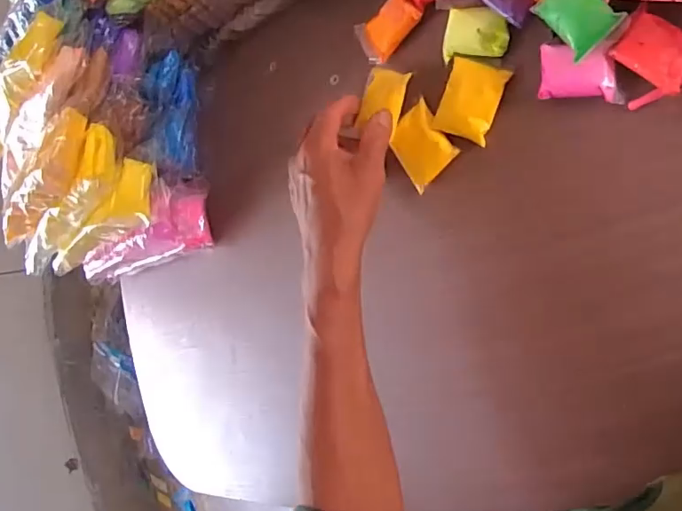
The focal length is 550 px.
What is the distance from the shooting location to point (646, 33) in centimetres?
31.7

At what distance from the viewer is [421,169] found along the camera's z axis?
1.513 feet

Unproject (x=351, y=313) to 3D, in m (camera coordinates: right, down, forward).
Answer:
(0.007, 0.043, 0.410)

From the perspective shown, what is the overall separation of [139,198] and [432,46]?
14.32 inches

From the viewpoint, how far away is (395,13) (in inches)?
18.26

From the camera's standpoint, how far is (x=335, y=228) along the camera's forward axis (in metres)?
0.41

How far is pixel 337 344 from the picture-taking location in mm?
403

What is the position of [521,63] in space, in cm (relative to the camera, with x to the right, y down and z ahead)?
(14.0, -15.3, 39.7)

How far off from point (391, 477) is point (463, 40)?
1.168ft

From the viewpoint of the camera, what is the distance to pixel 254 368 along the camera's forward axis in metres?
0.63

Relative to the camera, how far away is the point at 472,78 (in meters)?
0.41

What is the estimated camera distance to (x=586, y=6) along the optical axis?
32.7cm

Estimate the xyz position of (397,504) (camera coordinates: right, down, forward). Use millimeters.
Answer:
(28, 191, 390)

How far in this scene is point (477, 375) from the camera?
456 millimetres
